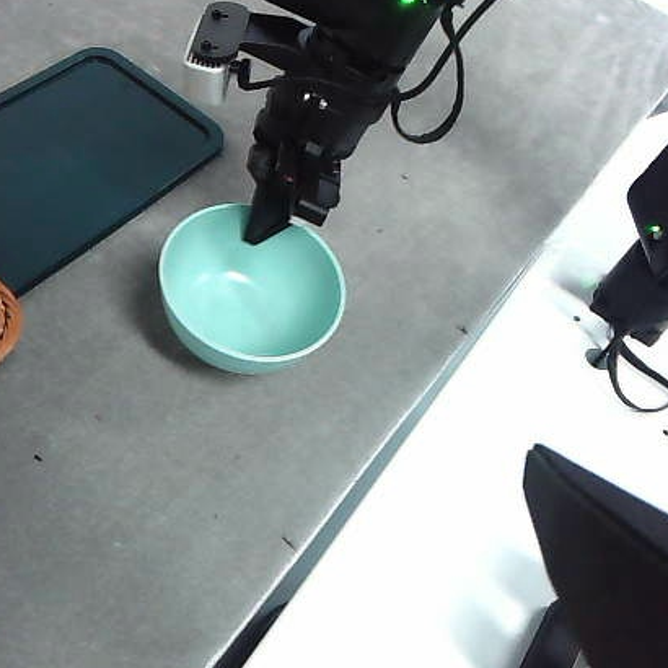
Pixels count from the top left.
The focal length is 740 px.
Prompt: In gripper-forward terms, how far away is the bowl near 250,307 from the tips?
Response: 0.379 metres

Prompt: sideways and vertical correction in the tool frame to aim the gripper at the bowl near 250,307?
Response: left by 0.004 metres; down by 0.122 metres

